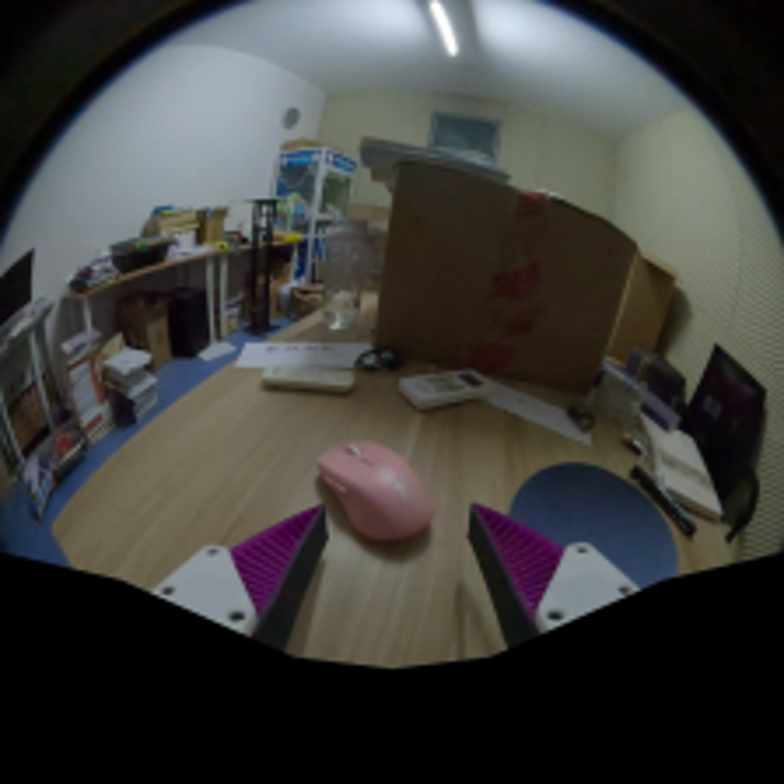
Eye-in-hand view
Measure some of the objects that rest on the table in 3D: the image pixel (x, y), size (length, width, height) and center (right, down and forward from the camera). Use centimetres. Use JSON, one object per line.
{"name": "pink computer mouse", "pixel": [379, 491], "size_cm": [9.5, 5.5, 3.6], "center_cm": [-1.5, 7.7, 22.9]}

